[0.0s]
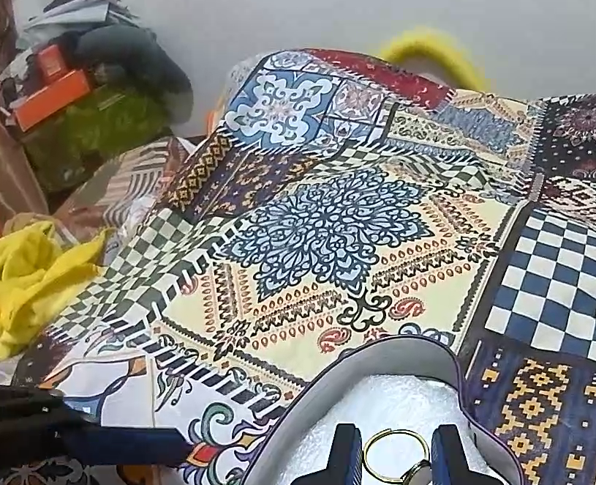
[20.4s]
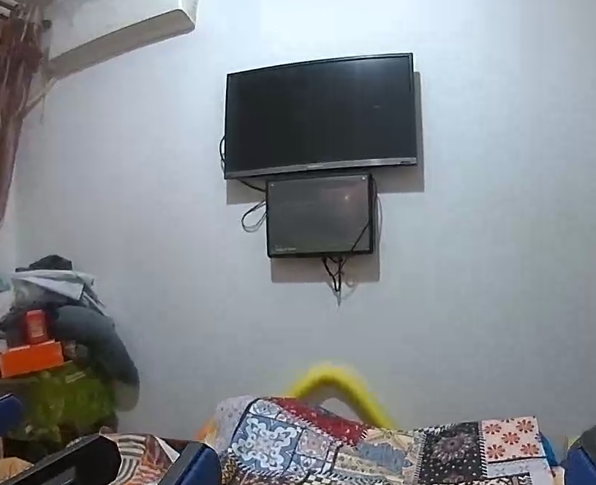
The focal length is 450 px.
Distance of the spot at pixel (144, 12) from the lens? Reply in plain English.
The camera is 1814 millimetres from the spot at pixel (144, 12).
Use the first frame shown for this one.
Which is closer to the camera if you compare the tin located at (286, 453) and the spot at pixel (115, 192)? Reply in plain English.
Pretty sure it's the tin located at (286, 453).
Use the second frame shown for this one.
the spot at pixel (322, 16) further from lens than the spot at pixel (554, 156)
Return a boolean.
True
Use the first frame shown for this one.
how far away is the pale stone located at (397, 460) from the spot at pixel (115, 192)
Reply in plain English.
About 1060 millimetres.
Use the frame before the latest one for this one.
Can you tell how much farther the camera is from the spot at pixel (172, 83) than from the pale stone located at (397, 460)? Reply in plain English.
Just about 1496 millimetres.
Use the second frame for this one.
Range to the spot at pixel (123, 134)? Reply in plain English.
It's about 1965 millimetres away.
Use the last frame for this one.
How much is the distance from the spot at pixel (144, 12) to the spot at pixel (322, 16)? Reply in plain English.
It comes to 819 millimetres.
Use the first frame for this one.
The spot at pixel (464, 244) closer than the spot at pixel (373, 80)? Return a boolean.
True
